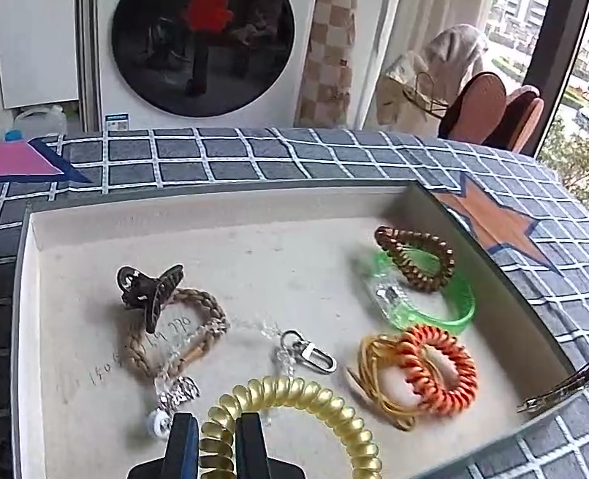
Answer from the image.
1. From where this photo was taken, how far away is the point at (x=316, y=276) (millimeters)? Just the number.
286
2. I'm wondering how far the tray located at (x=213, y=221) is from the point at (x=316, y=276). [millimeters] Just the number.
78
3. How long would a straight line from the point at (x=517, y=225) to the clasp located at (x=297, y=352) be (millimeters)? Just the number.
307
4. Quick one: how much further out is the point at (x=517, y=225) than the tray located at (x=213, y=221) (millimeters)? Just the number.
121
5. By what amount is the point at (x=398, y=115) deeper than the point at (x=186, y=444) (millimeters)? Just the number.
977
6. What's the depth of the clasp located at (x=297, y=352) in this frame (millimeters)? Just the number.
228
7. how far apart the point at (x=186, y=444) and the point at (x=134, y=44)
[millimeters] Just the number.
1165
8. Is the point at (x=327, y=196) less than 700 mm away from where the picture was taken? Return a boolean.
true
